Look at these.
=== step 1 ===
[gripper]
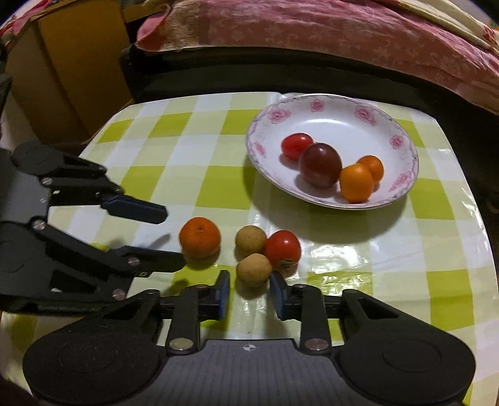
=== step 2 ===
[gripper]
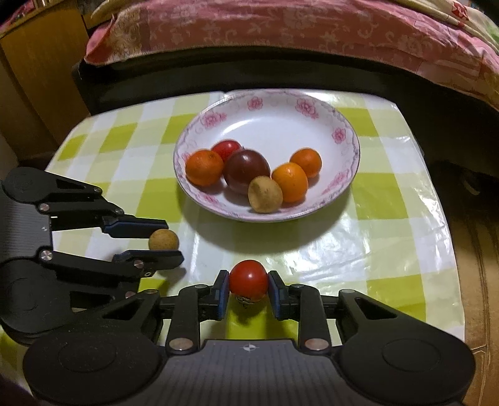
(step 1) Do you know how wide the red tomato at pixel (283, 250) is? It measures about 2.9 cm.
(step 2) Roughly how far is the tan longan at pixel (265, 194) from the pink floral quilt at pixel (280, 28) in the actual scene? Around 24.6 cm, point to point.
